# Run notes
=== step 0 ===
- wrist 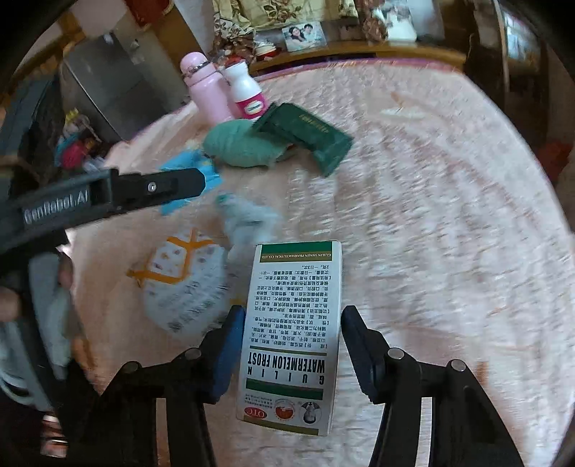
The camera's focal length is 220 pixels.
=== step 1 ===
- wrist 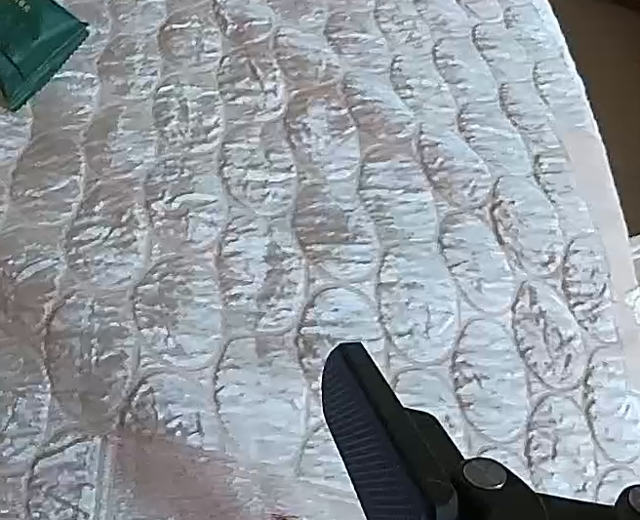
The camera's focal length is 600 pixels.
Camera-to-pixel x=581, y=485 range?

19.2 cm.

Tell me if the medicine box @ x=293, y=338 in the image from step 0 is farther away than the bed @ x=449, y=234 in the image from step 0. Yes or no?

No.

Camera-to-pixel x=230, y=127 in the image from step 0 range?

22.3 cm.

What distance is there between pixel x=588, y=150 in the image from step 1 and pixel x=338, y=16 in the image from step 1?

14.5 cm.

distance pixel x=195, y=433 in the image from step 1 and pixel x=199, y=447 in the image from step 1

0.5 cm.

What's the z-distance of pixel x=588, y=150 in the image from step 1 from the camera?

27.9 cm.

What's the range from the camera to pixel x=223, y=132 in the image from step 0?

22.5 cm.

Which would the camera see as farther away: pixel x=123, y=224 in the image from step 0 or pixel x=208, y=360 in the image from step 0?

Pixel x=123, y=224 in the image from step 0.

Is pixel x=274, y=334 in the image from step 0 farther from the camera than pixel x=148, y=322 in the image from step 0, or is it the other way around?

Pixel x=148, y=322 in the image from step 0.

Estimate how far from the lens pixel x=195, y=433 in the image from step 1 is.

17.7 cm.

